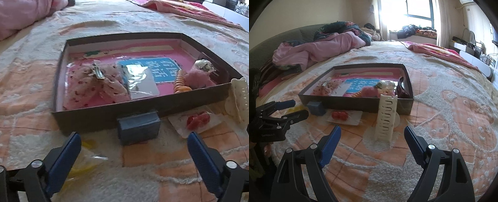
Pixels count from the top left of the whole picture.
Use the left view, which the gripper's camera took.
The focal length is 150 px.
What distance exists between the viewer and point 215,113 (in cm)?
18.8

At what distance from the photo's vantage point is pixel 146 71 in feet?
0.77

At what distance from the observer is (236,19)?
1.28m

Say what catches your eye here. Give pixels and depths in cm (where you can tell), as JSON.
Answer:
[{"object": "pink bow clip", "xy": [95, 80], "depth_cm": 19.6}, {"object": "clear packet", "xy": [142, 82]}, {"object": "white upright rack", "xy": [241, 96], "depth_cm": 16.3}, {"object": "shallow dark box", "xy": [95, 114], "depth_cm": 14.8}, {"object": "orange spiral tie", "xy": [180, 83]}, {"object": "yellow-tinted plastic bag", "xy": [85, 159], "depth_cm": 13.1}]

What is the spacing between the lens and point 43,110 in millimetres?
188

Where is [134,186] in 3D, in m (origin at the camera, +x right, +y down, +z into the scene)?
(0.008, 0.079, 0.120)

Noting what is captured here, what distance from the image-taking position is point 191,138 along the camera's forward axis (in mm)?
100

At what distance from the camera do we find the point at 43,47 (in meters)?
0.36

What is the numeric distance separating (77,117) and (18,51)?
374 millimetres

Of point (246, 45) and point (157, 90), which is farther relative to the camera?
point (246, 45)

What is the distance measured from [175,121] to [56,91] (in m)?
0.15

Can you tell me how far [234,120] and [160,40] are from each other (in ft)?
0.86

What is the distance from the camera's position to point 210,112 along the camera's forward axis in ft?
0.62

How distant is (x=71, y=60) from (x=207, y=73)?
261 mm

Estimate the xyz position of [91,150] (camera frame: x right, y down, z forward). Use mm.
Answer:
(-34, 52, 147)

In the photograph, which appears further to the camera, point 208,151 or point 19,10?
point 19,10

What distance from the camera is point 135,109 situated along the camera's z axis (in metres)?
0.16

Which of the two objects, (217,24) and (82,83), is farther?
(217,24)
